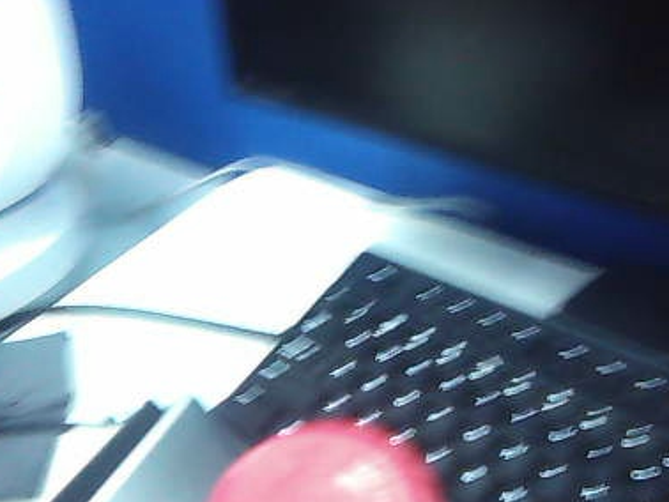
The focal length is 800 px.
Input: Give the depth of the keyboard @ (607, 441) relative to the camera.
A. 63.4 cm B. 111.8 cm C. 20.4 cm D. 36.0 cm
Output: D
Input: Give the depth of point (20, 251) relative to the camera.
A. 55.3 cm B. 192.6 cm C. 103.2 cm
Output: A
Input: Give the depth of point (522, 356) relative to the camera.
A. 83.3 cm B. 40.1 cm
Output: B
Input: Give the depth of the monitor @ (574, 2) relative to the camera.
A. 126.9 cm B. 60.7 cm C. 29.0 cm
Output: C
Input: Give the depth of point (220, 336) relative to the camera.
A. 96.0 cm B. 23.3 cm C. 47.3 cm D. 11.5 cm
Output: C
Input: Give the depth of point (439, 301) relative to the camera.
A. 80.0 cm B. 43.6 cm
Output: B
